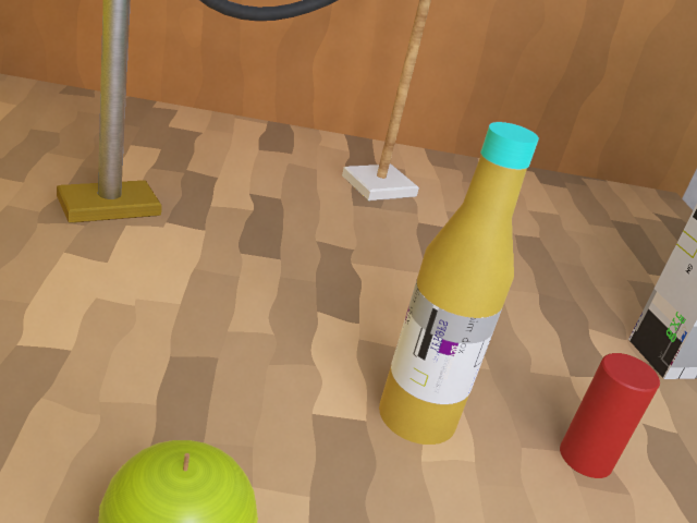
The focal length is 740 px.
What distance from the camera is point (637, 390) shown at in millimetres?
498

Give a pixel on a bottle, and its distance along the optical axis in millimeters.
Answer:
(459, 296), 470 millimeters

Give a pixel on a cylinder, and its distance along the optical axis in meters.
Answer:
[609,414], 0.513 meters

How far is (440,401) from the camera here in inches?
20.24

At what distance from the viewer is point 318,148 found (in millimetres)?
959

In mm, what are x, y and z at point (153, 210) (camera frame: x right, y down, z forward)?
(-194, -50, 724)

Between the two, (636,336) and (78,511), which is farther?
(636,336)

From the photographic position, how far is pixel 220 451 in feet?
1.312

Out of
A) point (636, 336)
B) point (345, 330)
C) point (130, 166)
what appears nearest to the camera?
point (345, 330)

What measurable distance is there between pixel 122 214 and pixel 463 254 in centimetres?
38.3

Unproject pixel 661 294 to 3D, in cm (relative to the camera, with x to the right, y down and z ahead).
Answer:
(28.2, 3.0, 67.3)

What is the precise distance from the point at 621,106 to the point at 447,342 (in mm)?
660

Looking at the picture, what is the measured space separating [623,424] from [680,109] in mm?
649

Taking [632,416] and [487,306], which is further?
[632,416]

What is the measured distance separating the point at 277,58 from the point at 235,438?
0.601m

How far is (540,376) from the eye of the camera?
2.083ft

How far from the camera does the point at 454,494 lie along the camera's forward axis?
0.501m

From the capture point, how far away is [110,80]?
649 mm

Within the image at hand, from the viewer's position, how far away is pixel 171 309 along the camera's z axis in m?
0.608
